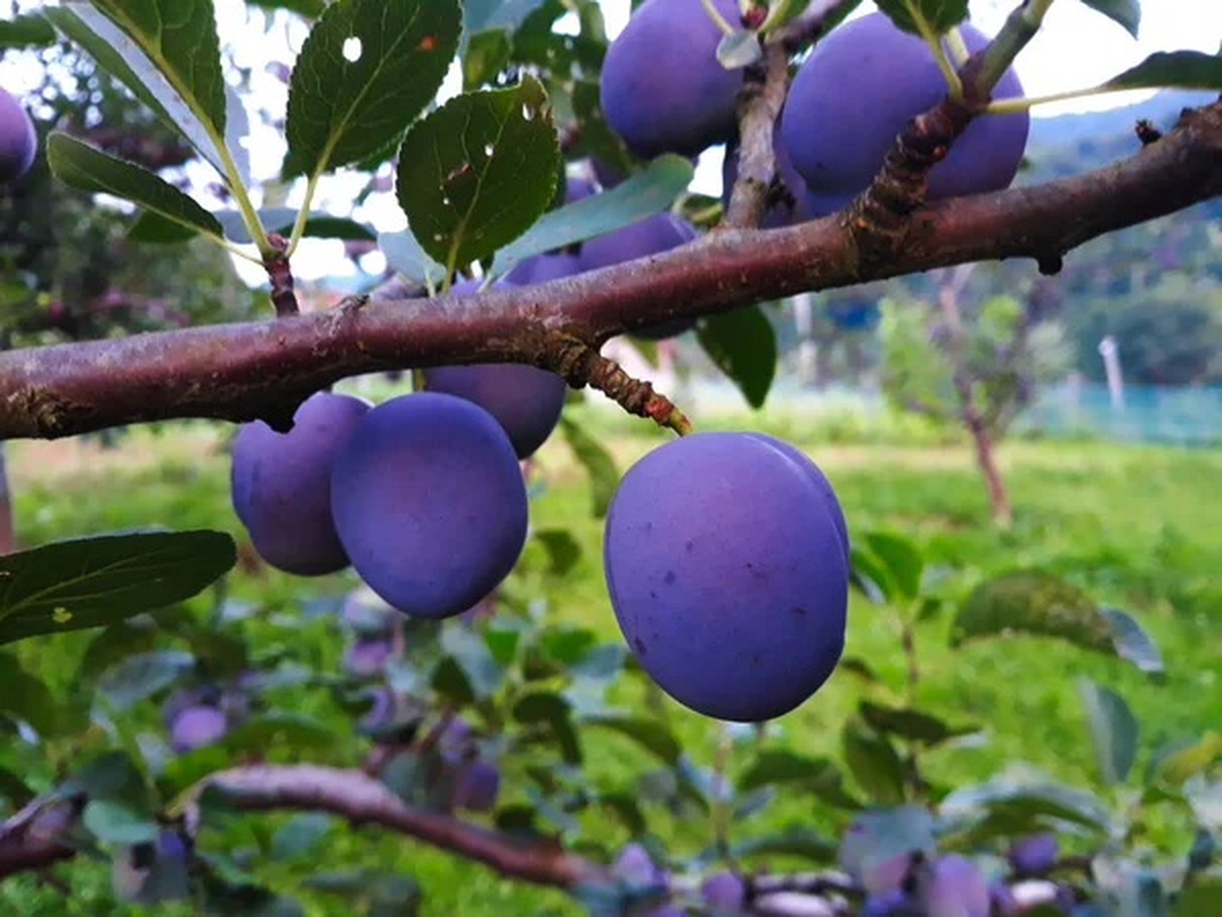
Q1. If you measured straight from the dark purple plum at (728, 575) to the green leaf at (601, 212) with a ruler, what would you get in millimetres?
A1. about 75 millimeters

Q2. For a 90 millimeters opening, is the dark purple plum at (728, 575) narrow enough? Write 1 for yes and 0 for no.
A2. 1

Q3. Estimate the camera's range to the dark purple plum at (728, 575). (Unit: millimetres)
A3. about 229 millimeters

